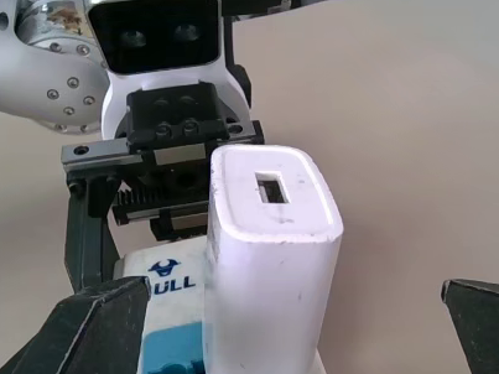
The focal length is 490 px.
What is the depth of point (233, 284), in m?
0.10
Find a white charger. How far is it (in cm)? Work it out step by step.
Pixel: (273, 279)
Opposite edges: (204, 274), (330, 281)
Apparent size = √((330 - 204)² + (281 - 274)²) = 126 px
True size ≈ 2.7 cm
Depth = focal length · true size / apparent size = 490 · 2.7 / 126 = 10.5 cm
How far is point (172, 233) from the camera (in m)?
0.21
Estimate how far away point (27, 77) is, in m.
0.23
